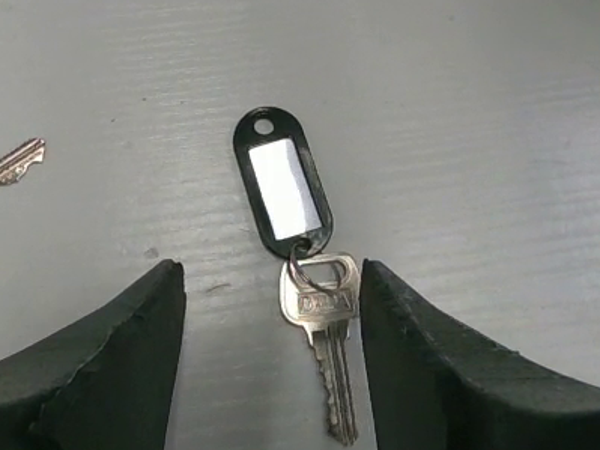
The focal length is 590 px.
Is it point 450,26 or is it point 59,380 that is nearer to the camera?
point 59,380

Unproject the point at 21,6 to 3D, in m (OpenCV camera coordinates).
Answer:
(-0.088, -0.069, 0.178)

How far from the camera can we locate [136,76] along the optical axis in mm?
180

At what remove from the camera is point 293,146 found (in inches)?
7.14

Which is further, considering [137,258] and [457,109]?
[457,109]

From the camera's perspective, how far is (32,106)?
0.565 ft

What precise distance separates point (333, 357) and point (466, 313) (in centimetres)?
4.4

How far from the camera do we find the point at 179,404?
161 mm

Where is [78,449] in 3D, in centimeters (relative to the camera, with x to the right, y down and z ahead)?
(-2.7, 2.7, 7.0)

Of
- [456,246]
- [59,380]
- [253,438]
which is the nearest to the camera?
[59,380]

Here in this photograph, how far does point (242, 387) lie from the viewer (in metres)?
0.17

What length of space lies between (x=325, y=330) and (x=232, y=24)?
10.1 centimetres

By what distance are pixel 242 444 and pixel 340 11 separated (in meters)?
0.14

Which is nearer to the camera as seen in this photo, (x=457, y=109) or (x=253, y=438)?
(x=253, y=438)

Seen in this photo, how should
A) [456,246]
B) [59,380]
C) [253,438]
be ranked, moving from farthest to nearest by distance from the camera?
[456,246] > [253,438] > [59,380]

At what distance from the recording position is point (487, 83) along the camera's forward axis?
0.20 metres

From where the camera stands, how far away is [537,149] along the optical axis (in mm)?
198

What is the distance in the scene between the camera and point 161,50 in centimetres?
18.3

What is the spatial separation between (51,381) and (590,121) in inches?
7.59

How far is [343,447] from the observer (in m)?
0.17

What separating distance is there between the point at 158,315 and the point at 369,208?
0.09 m

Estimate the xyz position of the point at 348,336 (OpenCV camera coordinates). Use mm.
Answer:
(14, 32, 173)

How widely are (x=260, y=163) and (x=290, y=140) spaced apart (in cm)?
1.2
